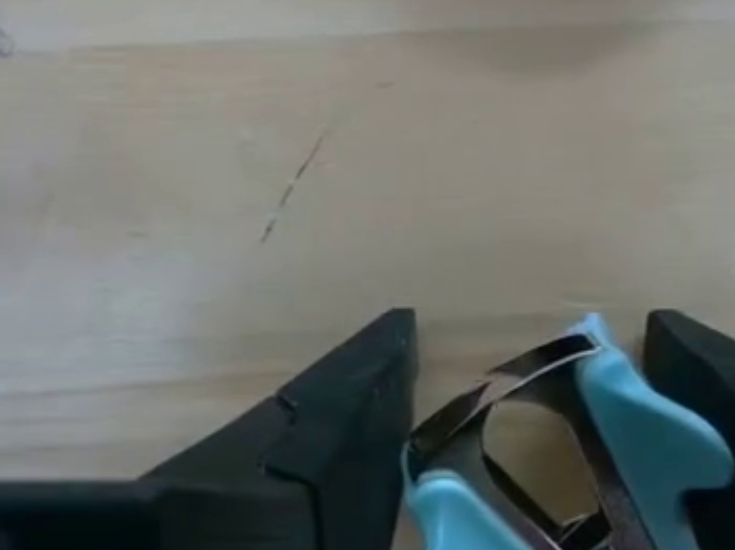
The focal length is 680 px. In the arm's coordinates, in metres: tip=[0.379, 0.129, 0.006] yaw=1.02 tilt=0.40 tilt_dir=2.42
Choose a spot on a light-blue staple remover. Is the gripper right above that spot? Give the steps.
Light-blue staple remover: at (572, 458)
Where the gripper would land: (530, 344)
Gap right in the image ≈ 0.004 m
Gap up in the image ≈ -0.015 m
Image right, in the arm's axes = (cos(yaw), sin(yaw)) = (cos(1.02), sin(1.02)) = (0.523, 0.852)
Image up, in the arm's axes = (-sin(yaw), cos(yaw)) = (-0.852, 0.523)
Move = gap right × image right + gap up × image up = 0.004 × (0.523, 0.852) + (-0.015) × (-0.852, 0.523) = (0.015, -0.004) m
Goal = tip + move = (0.379, 0.129) + (0.015, -0.004) = (0.394, 0.125) m
Distance to move = √(0.015² + (-0.004)²) = 0.016 m
Lined up (within 0.02 m)? 0.016 < 0.02, so yes
